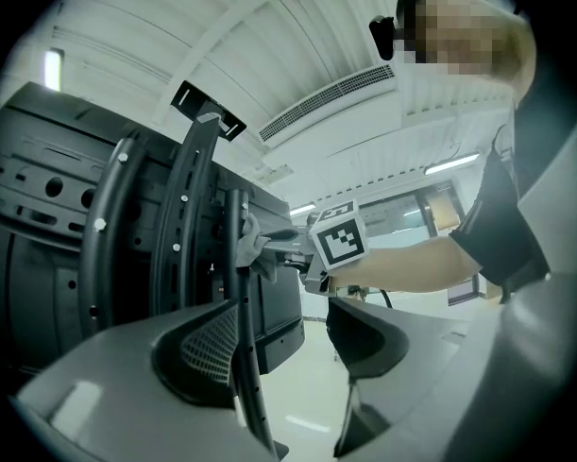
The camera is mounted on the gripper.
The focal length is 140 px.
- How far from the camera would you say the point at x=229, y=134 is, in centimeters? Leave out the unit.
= 45.7
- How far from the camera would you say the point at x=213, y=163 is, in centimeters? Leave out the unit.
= 42.2
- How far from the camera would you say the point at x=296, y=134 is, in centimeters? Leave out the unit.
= 132.9
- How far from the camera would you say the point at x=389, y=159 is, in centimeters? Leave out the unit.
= 213.3
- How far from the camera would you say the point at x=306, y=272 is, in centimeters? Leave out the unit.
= 24.2
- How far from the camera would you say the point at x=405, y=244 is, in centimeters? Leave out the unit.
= 273.4
